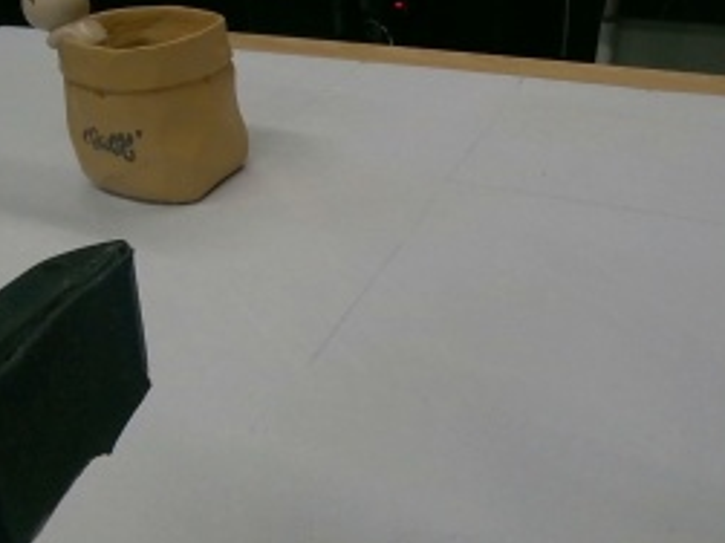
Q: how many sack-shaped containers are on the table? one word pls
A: One
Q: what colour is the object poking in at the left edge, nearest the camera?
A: very dark green
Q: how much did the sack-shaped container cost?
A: can't tell from the photo
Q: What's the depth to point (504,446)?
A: 18.0 centimetres
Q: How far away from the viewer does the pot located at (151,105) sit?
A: 27.5 centimetres
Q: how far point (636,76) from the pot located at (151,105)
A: 35.5 centimetres
